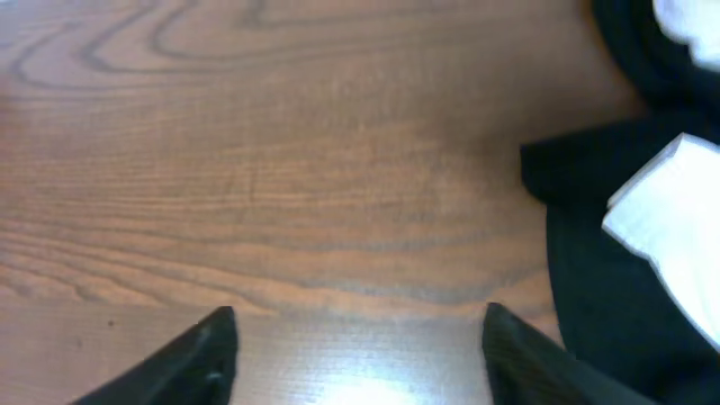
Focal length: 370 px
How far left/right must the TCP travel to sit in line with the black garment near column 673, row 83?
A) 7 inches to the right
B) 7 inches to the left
A) 7 inches to the right
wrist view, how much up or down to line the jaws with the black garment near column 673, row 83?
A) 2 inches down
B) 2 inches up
B) 2 inches up
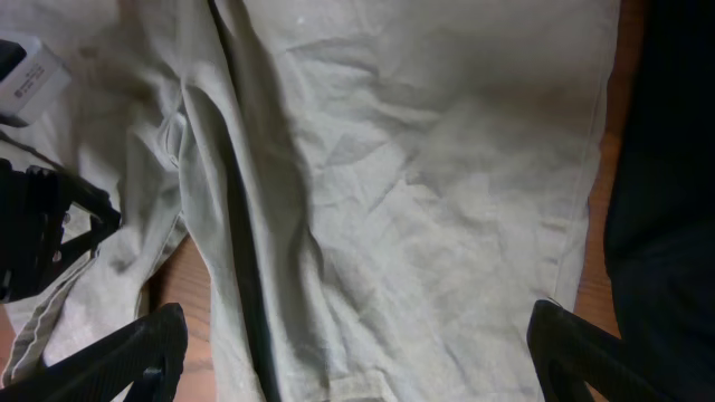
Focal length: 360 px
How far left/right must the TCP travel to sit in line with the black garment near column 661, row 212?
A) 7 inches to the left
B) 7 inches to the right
B) 7 inches to the right
